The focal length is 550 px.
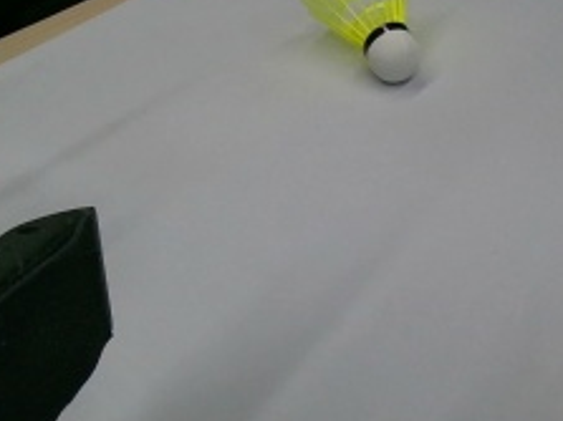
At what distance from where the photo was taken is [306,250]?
0.214m

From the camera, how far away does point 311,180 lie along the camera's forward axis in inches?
9.62

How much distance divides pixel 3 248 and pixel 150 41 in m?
0.313

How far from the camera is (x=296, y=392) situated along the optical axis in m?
0.171

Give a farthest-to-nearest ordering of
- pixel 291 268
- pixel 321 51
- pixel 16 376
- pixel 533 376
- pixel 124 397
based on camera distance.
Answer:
1. pixel 321 51
2. pixel 291 268
3. pixel 124 397
4. pixel 533 376
5. pixel 16 376

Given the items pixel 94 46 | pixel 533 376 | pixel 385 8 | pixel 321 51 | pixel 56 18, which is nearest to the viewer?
pixel 533 376

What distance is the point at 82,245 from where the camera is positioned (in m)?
0.083

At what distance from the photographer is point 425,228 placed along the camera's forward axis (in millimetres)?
213

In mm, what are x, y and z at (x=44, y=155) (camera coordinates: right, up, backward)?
(-118, 28, -290)

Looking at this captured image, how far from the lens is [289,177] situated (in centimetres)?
24.8

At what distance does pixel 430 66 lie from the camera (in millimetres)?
299

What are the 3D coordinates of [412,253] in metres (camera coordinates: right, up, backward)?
(0.050, -0.016, -0.204)

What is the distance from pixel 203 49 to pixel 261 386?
23.9cm

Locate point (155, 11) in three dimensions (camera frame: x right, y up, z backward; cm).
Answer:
(-8.8, 14.0, -40.1)

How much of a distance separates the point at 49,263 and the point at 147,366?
12.0cm

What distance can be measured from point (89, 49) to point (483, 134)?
0.260 m

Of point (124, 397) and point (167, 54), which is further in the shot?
point (167, 54)

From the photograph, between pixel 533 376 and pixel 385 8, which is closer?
pixel 533 376

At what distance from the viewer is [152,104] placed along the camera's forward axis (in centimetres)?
31.0

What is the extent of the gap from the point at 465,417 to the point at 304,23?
0.899ft

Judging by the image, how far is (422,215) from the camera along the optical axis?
0.713 feet

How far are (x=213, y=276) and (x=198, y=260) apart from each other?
0.011m
